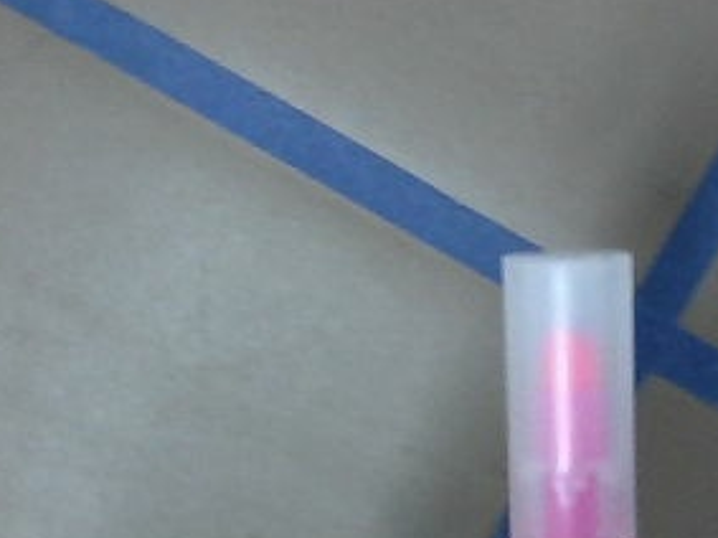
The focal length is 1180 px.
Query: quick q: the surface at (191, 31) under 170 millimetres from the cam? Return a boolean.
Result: False
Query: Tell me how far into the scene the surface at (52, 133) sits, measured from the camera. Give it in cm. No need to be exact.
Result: 24 centimetres
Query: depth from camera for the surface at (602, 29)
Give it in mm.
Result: 223 millimetres
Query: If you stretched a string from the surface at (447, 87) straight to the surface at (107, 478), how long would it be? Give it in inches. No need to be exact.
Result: 4 inches
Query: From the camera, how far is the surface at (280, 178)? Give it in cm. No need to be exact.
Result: 23 centimetres
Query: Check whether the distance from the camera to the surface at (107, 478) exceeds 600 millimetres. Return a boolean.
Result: False
